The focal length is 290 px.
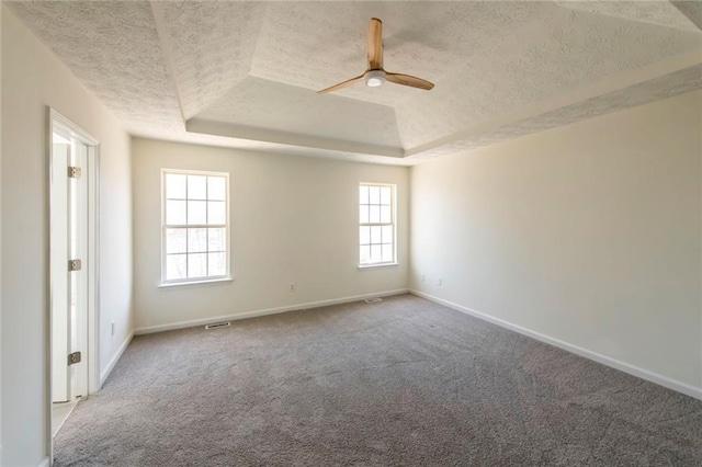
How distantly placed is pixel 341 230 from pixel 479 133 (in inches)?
101

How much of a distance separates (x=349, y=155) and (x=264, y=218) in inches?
64.3

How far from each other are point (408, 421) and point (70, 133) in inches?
126

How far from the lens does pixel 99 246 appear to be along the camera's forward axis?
2545 mm

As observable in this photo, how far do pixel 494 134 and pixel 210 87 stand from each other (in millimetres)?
3190

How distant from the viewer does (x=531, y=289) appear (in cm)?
368

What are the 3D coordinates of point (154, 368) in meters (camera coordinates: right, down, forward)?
(-1.93, 1.33, 2.87)

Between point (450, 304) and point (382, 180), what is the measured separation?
96.6 inches

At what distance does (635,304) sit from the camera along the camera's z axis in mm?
2797

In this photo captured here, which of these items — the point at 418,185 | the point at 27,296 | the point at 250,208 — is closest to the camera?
the point at 27,296

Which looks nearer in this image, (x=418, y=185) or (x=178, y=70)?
(x=178, y=70)

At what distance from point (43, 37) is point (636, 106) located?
4554mm

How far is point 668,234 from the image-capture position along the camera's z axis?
2.59 m

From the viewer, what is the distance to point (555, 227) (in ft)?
11.2

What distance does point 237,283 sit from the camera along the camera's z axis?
168 inches

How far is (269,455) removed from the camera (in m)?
1.81

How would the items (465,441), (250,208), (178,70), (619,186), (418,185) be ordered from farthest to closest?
1. (418,185)
2. (250,208)
3. (619,186)
4. (178,70)
5. (465,441)

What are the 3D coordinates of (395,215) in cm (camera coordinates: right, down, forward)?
(85, -35, 562)

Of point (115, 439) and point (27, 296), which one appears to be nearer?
point (27, 296)

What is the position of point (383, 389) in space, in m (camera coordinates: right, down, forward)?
(0.28, 1.34, 2.52)

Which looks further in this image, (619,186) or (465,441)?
(619,186)

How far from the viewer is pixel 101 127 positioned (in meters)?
2.63

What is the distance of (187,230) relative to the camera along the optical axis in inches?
160
